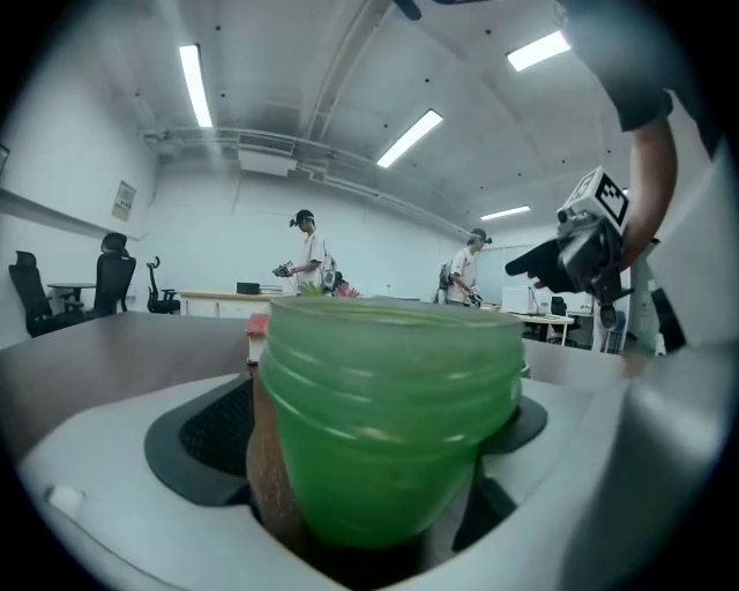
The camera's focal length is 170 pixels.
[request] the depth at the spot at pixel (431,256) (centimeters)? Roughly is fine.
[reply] 473
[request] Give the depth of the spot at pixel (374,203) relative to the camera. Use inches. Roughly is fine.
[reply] 150
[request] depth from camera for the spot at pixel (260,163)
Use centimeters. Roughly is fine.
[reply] 231
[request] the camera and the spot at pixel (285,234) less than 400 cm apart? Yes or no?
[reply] yes
